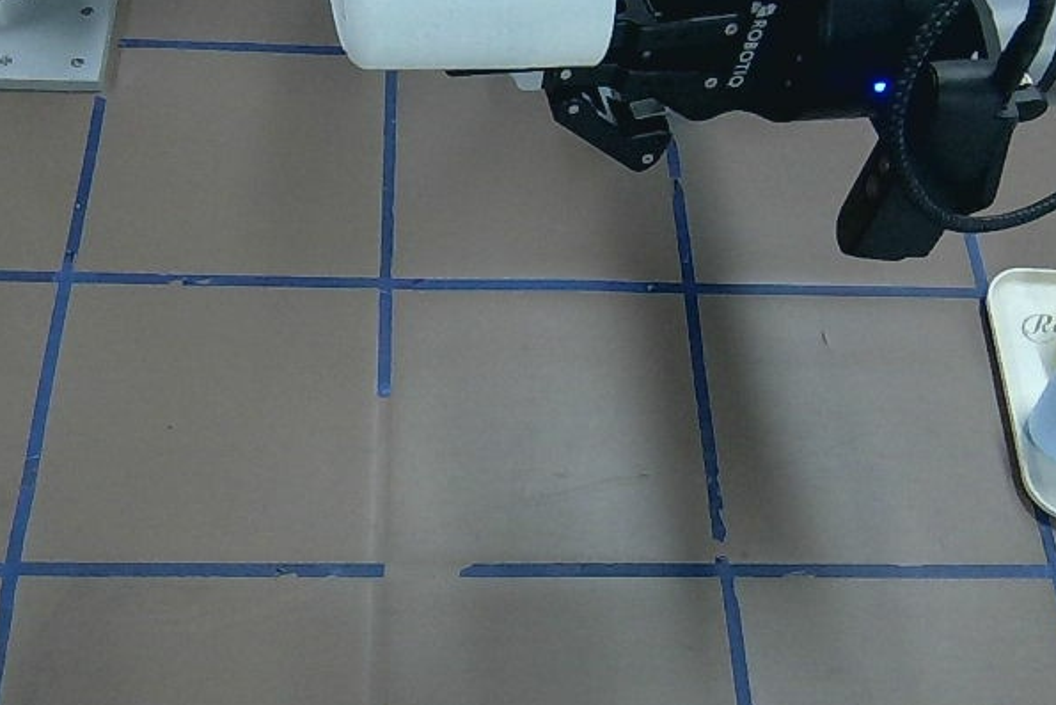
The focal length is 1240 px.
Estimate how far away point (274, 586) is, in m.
0.84
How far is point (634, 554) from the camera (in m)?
0.87
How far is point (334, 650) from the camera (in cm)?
82.6
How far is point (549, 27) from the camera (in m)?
0.40
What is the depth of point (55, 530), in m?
0.86
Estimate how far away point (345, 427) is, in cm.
90.2
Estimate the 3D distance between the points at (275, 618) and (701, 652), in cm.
28.7
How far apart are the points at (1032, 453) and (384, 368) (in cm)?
48.5
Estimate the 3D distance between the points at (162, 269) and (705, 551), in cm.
46.9
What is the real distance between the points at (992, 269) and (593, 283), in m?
0.33
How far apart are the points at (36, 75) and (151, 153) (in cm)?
12.7
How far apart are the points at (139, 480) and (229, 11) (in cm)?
46.1
